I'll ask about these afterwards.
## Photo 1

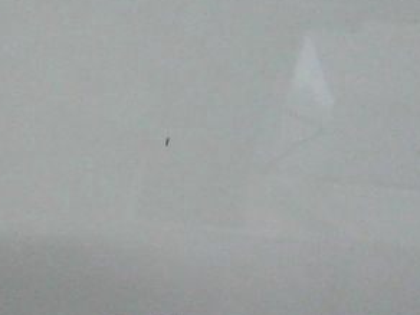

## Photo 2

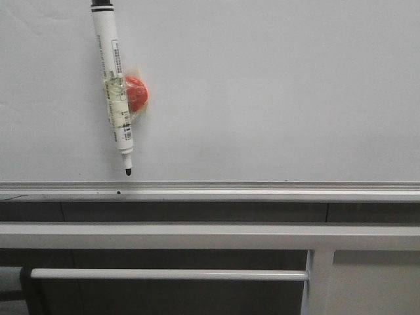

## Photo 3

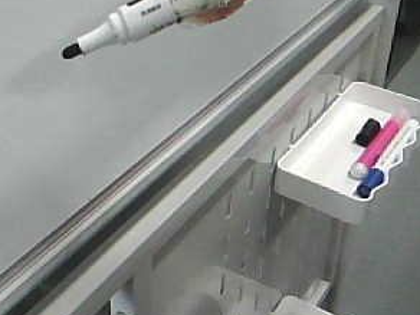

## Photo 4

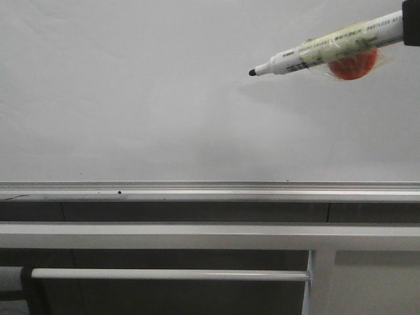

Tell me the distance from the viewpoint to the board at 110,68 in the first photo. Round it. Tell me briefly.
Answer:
The board at 110,68 in the first photo is at a depth of 21 cm.
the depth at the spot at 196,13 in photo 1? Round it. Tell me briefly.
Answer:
The spot at 196,13 in photo 1 is at a depth of 20 cm.
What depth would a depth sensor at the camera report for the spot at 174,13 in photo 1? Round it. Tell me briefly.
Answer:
The camera sees the spot at 174,13 in photo 1 at a depth of 20 cm.
